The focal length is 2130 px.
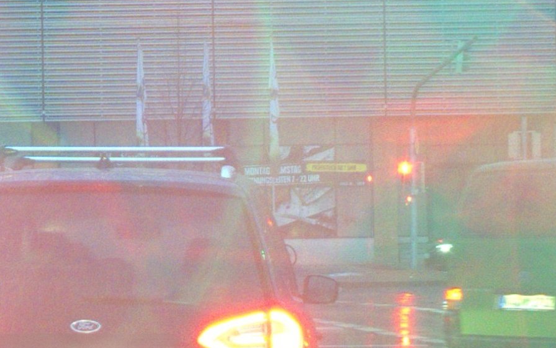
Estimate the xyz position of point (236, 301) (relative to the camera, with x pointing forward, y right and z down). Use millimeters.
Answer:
(7991, -156, 474)

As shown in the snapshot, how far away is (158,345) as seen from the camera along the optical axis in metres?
7.96

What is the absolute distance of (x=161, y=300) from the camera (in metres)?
8.01

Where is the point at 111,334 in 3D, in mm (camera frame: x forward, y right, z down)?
(7954, -625, 597)

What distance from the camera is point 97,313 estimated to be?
7.94 m

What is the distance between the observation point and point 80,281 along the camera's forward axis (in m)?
8.04

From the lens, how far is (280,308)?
802 centimetres

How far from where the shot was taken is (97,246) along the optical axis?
8002 mm

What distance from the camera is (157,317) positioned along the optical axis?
314 inches

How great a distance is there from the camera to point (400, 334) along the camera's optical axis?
7978mm

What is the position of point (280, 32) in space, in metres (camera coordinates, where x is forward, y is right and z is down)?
(66.85, 0.06, -4.42)

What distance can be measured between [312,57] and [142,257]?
59.0 meters

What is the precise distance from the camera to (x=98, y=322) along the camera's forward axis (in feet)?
26.1
